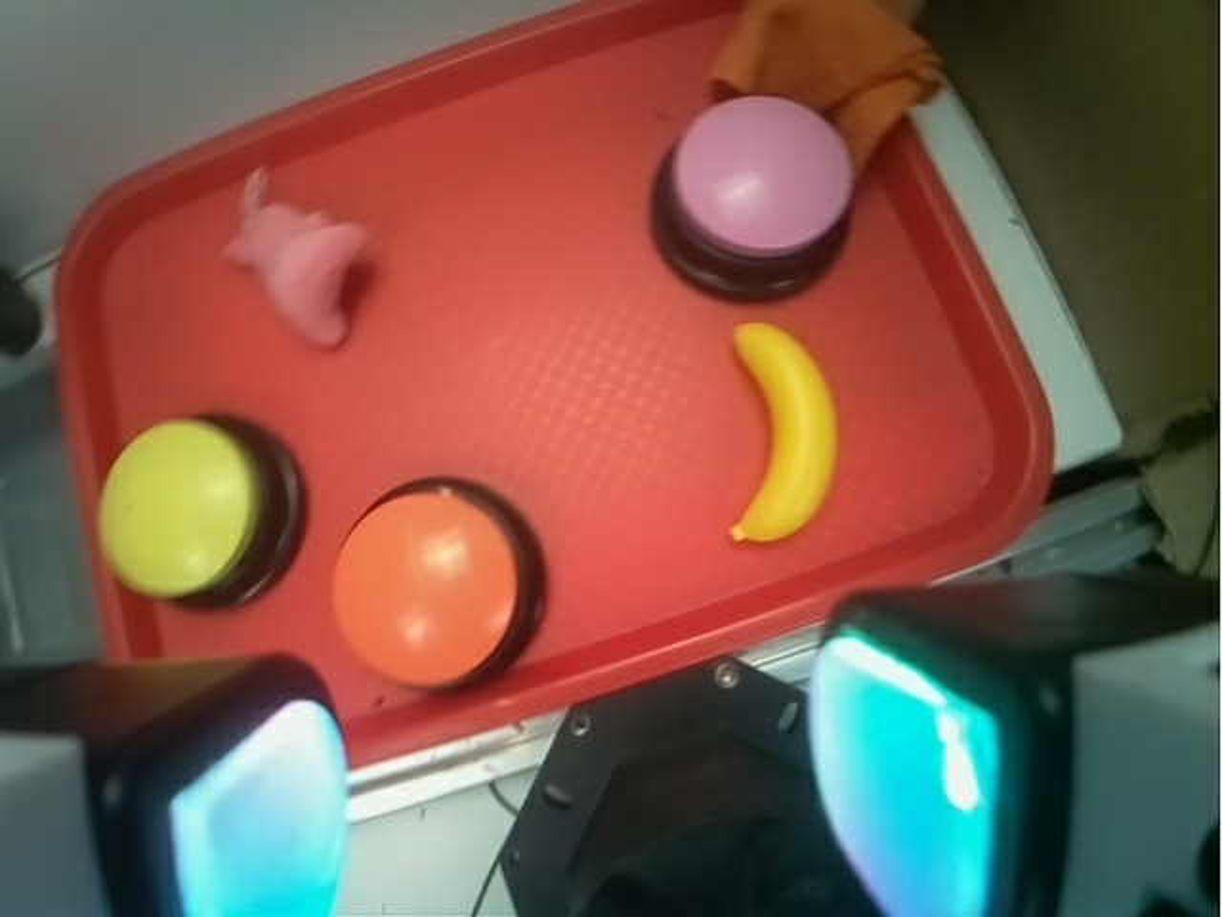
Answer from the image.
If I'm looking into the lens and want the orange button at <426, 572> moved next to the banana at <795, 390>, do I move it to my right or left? left
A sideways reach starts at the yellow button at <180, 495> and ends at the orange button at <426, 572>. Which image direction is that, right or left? right
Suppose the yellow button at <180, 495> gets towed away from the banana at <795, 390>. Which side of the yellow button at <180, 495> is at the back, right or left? right
